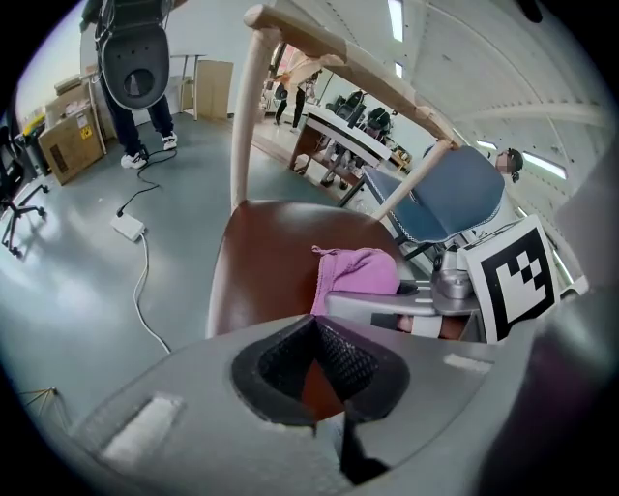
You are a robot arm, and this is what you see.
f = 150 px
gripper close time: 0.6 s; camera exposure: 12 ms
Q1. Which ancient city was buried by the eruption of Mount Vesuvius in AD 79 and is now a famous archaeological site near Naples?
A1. Pompeii was buried by that eruption.

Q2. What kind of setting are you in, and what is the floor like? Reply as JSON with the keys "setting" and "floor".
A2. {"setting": "indoor workspace", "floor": "smooth grey-green"}

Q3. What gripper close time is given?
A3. 0.6 s

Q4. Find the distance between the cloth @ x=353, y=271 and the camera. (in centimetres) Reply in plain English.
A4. The cloth @ x=353, y=271 lies at roughly 14.6 centimeters from the camera.

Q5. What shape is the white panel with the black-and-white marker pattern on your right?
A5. It is roughly square.

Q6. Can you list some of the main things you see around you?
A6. I can see a wooden chair with a brown seat, a pink-purple cloth, a blue chair, cardboard boxes, a white cable, a marker panel and some people.

